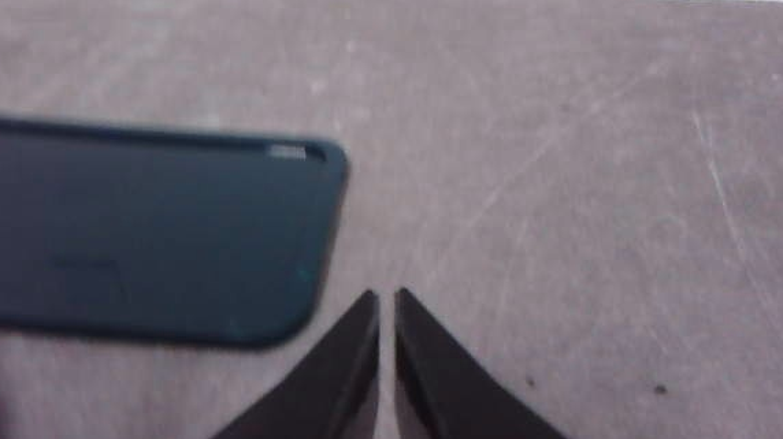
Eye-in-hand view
Q: Checking alignment with the flat black tray @ (127, 230): does the arm go left or right?
A: left
Q: How much approach distance remains between the fingertips and the flat black tray @ (127, 230)?
A: 7.2in
